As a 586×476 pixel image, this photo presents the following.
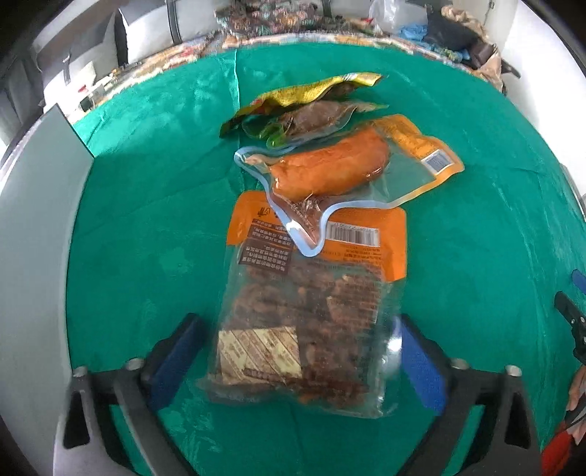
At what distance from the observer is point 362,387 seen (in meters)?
0.09

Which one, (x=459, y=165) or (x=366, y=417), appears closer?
(x=366, y=417)

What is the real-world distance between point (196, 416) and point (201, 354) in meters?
0.04

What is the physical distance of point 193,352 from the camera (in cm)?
9.2

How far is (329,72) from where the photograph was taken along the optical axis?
0.21 meters

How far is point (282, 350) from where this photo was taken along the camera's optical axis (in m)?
0.10

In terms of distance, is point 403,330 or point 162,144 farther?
point 162,144

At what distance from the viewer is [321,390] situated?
0.299 ft

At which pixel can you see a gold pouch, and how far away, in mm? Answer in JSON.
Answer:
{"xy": [311, 90], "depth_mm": 142}

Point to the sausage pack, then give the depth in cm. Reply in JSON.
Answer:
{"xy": [337, 168], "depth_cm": 12.0}

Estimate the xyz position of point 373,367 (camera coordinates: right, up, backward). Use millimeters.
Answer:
(39, -57, -96)

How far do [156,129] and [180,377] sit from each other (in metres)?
0.22

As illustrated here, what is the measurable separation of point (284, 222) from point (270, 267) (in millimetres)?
24

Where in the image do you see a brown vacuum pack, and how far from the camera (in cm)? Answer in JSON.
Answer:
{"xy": [315, 119], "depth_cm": 13.6}

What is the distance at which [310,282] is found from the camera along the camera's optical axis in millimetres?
112

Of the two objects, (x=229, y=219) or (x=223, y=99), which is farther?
(x=223, y=99)

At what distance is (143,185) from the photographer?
0.14 m

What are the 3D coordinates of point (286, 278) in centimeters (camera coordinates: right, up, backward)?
(-0.4, -1.3, -11.2)

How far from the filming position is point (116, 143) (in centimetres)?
17.3

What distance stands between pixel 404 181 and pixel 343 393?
0.445 ft
